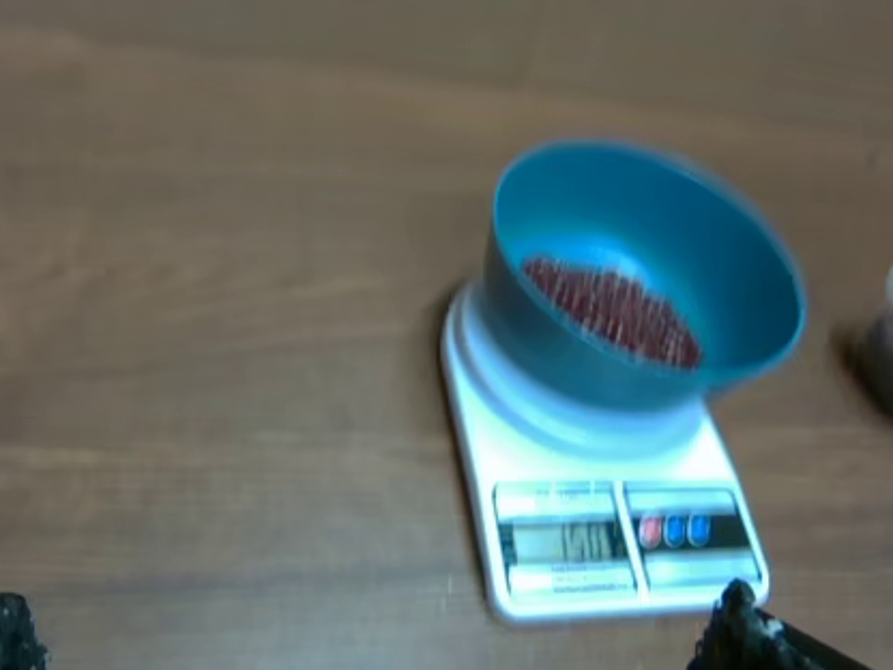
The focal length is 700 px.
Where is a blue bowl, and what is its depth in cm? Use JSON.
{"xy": [606, 205], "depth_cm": 42.6}
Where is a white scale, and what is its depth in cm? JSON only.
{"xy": [617, 535], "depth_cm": 35.0}
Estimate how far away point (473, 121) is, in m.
0.547
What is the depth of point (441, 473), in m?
0.369
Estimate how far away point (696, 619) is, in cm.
35.3
